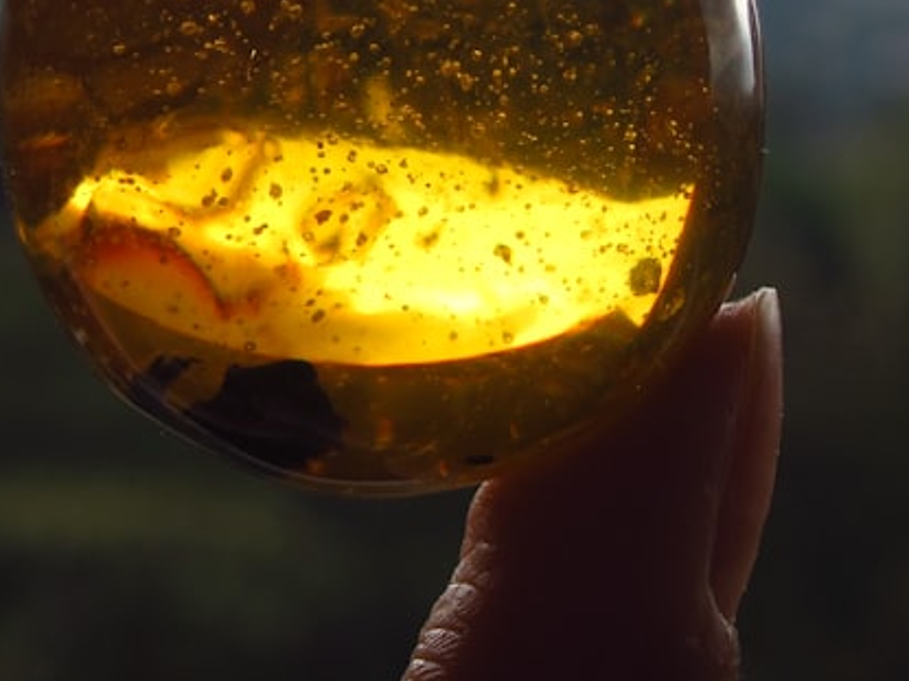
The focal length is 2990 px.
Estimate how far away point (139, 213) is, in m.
0.161
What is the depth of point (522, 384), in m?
0.161
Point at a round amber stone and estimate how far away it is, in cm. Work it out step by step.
Pixel: (380, 104)
Edges: (5, 44), (761, 156)
Apparent span = √((761 − 5)² + (156 − 44)²) = 764 px
Actual span ≈ 4.1 cm
Distance from the camera = focal length × actual span ÷ apparent span = 2990 × 4.1 ÷ 764 = 16.0 cm
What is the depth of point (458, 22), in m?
0.158
